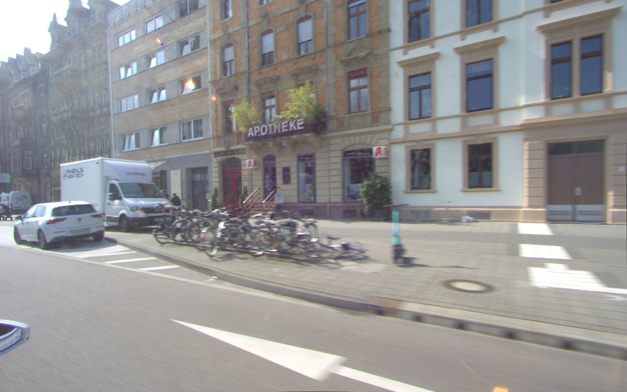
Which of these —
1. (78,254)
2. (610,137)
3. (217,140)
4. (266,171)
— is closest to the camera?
(78,254)

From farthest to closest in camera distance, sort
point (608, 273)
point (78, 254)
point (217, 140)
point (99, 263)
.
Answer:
point (217, 140), point (78, 254), point (99, 263), point (608, 273)

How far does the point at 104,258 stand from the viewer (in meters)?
8.69

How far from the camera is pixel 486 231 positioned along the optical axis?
11548mm

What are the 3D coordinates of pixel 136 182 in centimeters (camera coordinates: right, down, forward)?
(-852, -90, 1537)

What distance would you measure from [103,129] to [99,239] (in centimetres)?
2422

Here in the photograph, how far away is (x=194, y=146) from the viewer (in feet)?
78.7

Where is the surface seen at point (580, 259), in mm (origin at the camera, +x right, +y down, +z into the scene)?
(5892, 1216, 7083)

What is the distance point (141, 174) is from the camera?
15841 millimetres

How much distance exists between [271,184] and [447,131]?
10.6 metres

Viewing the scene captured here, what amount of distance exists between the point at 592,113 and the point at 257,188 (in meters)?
16.8

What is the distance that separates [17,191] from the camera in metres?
37.8

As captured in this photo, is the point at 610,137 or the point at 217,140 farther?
the point at 217,140

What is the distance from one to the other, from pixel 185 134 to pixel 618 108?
24685 millimetres

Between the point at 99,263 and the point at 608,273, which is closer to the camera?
the point at 608,273

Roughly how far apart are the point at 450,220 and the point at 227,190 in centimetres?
1472

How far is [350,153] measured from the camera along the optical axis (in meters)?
17.1

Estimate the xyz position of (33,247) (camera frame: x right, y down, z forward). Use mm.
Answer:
(-9579, 1476, 10948)

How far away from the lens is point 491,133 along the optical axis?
13.7m

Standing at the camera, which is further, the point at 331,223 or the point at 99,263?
the point at 331,223

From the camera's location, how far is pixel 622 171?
11.7 m

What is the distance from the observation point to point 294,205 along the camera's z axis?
63.0ft

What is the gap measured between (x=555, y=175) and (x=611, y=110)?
2.70 m
